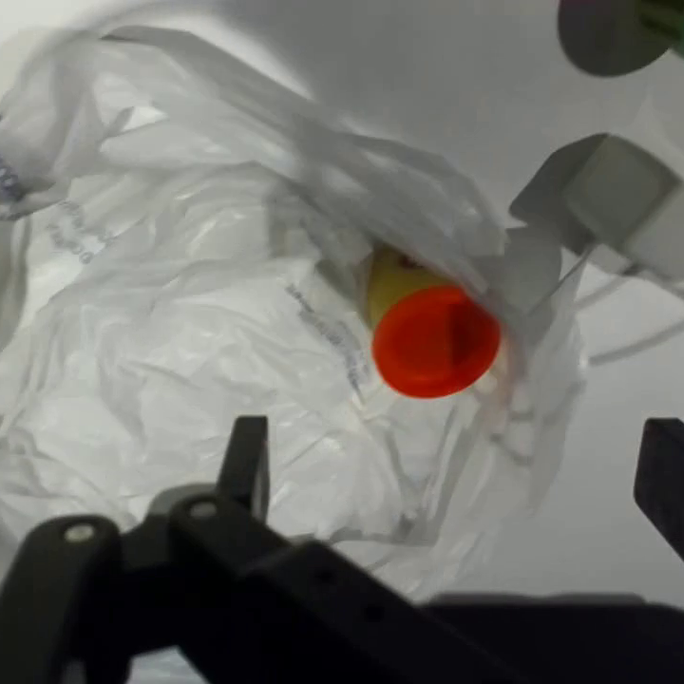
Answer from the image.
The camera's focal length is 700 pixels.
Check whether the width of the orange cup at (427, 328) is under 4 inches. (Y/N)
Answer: Y
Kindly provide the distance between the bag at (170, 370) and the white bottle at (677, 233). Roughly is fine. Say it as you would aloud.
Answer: Nine inches
